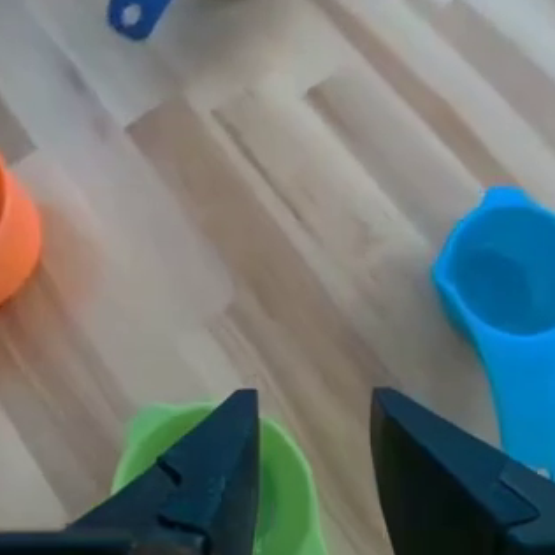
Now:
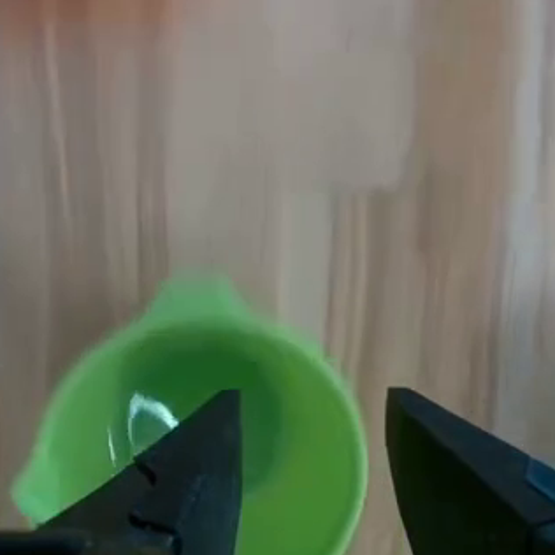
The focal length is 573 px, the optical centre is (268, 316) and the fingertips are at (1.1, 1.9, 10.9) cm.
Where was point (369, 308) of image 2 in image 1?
[270, 367]
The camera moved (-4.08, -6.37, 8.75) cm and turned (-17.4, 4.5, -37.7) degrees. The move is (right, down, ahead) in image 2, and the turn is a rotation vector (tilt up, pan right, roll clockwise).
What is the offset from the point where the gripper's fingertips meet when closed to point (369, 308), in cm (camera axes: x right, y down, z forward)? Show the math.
In image 1: (270, 367)
Lens distortion: small
Corrected for the turn = (270, 367) rotated by (17.4, -4.5, 37.7) degrees = (252, 179)
Shift in y = 179 - 308 = -129 px
Pixels from centre = 179 - 316 = -137 px
Depth = (focal length * move down - pixels from centre * move ahead) / shift = (573 * (-6.37) - (-137) * 8.75) / (-129) = (-3650.01 - (-1198.75)) / (-129) = -2451.26 / (-129) = 19.0 cm
Right of the camera = (x - centre x) * depth / focal length = (369 - 268) * 19.0 / 573 = 3.3 cm
Down from the camera = (y - centre y) * depth / focal length = (308 - 316) * 19.0 / 573 = -0.3 cm
Offset = (right, down, depth) - fingertips = (3.3, -0.3, 19.0) - (1.1, 1.9, 10.9) = (2.2, -2.2, 8.1) cm
Is that point where the fingertips would close? no
